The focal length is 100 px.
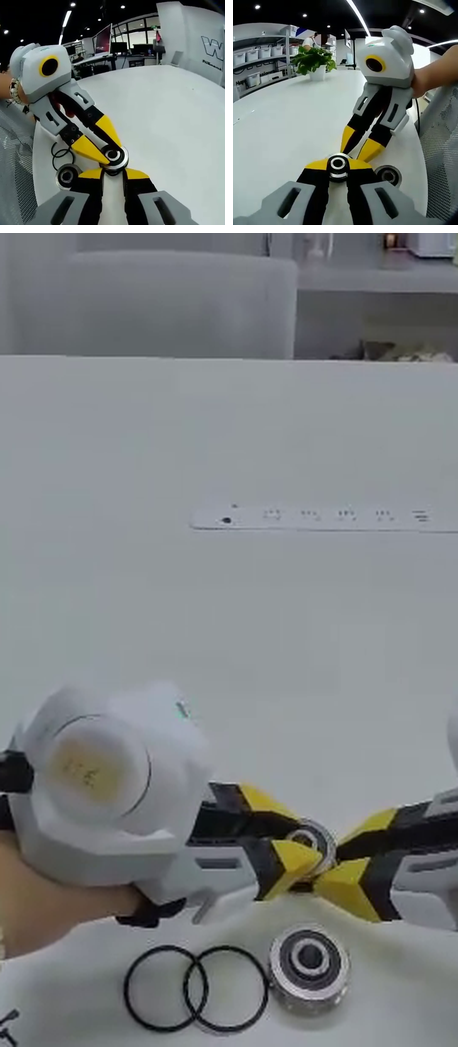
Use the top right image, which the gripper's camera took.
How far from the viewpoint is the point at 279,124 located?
0.727 feet

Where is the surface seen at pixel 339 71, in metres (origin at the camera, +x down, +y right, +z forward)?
(-0.608, -0.092, 1.398)

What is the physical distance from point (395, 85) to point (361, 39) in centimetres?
621.3

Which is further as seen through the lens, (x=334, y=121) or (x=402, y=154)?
(x=334, y=121)

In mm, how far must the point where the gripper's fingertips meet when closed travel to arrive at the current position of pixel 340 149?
52

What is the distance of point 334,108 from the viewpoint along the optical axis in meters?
0.305

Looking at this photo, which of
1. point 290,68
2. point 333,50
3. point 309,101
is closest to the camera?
point 309,101

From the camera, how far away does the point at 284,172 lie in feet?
0.363

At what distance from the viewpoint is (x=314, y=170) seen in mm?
78

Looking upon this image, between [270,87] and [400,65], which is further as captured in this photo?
[270,87]

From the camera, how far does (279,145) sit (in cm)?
16.0

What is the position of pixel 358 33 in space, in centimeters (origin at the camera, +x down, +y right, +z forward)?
(-457.0, 76.1, 436.5)

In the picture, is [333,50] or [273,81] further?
[333,50]

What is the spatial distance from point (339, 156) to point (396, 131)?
0.085 m

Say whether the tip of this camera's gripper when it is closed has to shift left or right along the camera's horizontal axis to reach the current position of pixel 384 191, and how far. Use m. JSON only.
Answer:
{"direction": "right", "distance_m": 0.028}

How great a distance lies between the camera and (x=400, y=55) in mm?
86

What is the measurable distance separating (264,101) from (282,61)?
8.620ft

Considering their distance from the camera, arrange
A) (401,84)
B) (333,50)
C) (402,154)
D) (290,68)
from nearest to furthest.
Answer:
(401,84) < (402,154) < (290,68) < (333,50)

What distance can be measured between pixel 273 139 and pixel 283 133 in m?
0.028

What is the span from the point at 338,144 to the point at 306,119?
123 mm

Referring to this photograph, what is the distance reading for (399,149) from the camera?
0.520 ft

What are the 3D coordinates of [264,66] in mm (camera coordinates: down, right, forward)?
(-1208, -2091, 1713)

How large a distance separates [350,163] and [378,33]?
6073mm

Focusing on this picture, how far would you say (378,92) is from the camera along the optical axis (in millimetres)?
148

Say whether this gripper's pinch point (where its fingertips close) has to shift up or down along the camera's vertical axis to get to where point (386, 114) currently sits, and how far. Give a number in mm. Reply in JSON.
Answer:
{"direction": "up", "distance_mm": 59}

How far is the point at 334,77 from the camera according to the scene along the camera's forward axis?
2.866 feet

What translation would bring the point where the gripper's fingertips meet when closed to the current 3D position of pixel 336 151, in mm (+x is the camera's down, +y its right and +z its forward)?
(7, -15, 46)
